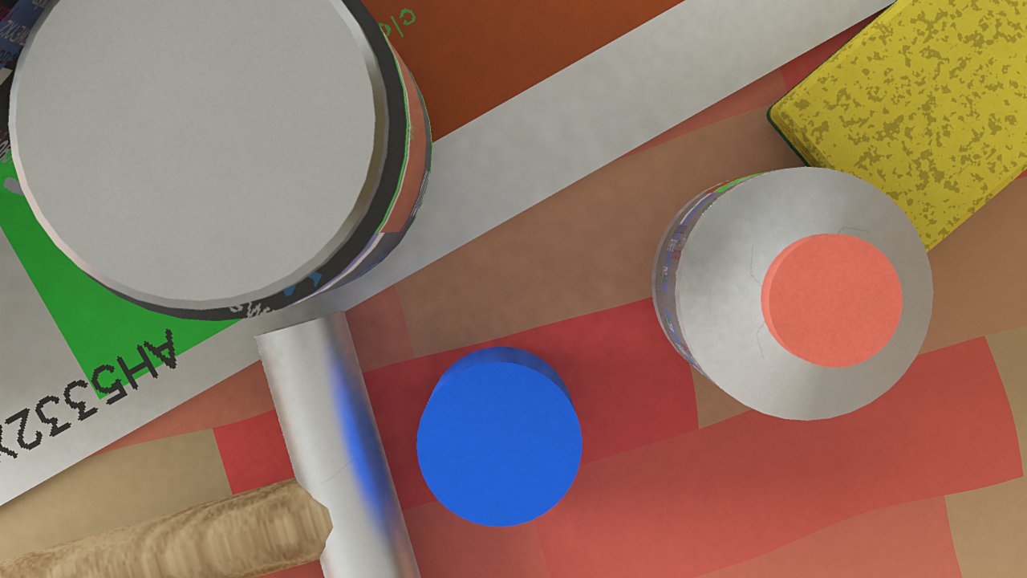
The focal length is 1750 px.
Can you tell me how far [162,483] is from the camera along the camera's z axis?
0.521 metres

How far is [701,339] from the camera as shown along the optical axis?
42.7cm

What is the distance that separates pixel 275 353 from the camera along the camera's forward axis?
1.619 ft

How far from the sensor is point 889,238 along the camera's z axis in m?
0.418

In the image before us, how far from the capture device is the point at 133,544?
497mm

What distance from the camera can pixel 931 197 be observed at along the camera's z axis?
0.492 metres

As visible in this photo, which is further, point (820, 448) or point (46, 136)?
point (820, 448)

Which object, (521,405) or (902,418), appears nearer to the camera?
(521,405)

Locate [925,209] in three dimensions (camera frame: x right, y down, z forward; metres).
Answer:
(0.116, -0.023, 0.493)

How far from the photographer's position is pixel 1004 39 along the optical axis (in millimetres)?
491

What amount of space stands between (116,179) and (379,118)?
5.6 centimetres

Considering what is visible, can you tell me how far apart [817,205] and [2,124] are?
201 mm

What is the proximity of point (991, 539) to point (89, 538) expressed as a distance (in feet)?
0.872

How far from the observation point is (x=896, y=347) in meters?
0.420

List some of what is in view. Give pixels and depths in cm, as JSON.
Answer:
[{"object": "bottle", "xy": [794, 291], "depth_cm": 39.2}]

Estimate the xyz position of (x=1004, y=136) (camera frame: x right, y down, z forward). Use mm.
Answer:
(138, -43, 492)

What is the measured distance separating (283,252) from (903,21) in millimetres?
212

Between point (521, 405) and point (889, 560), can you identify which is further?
point (889, 560)
